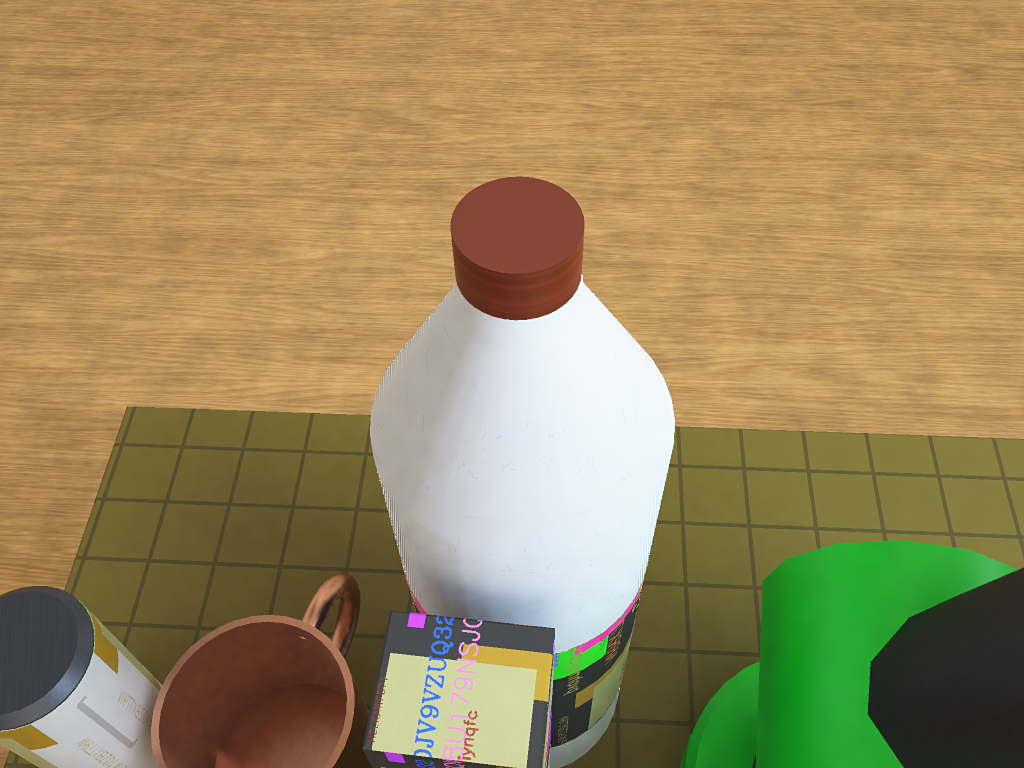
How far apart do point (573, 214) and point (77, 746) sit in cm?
28.8

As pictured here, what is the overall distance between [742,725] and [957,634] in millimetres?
165

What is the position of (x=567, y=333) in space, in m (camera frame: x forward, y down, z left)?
(0.231, -0.012, -0.013)

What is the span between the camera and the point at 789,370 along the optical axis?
4.781ft

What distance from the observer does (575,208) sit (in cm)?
21.9

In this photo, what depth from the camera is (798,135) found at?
1.756 meters

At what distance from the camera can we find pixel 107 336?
1522 mm

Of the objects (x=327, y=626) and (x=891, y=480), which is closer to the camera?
(x=327, y=626)

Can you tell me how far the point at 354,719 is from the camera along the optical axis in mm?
383

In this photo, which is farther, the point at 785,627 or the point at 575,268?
the point at 785,627

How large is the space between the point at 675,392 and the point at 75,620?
1160mm

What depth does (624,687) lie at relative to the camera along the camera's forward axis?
46.8 centimetres

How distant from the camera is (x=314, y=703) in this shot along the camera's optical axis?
46.2 centimetres

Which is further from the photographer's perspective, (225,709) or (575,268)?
(225,709)

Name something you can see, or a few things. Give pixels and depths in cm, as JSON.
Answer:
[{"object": "mug", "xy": [267, 693], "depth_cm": 46.6}]

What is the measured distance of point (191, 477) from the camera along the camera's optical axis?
540 millimetres

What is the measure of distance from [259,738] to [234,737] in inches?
0.47

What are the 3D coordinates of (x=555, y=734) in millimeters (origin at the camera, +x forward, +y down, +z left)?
(399, 144, -18)
